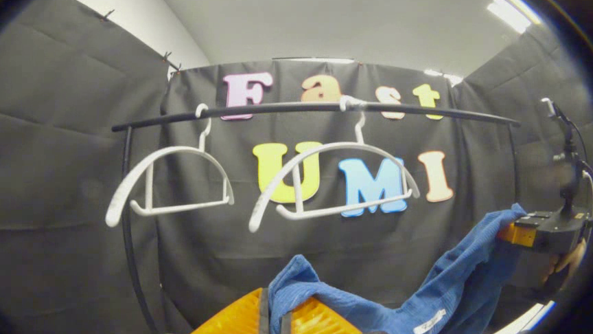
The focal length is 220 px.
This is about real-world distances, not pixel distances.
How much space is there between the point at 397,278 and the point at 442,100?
50.66 inches

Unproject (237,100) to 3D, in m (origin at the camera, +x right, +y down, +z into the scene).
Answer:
(-0.352, -0.465, 1.257)

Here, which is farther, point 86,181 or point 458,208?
point 458,208

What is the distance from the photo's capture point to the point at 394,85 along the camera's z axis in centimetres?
129.9

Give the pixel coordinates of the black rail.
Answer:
[316,108]

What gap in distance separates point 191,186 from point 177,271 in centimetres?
49.6

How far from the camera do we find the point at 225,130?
3.553 feet

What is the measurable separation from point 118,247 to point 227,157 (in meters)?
0.733

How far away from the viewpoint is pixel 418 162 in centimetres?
112.1

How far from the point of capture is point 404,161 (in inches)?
44.65

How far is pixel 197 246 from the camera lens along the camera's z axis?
2.915ft

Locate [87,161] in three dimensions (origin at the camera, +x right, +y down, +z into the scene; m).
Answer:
(-0.822, -0.032, 0.573)

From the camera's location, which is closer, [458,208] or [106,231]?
[106,231]

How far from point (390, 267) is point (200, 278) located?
933mm

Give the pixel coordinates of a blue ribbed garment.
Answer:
(432,298)

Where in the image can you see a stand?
(570, 143)

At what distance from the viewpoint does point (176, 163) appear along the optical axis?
968 millimetres

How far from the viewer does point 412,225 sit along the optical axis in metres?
1.001

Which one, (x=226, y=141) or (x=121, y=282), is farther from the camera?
(x=226, y=141)

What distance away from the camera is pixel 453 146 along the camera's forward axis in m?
1.108
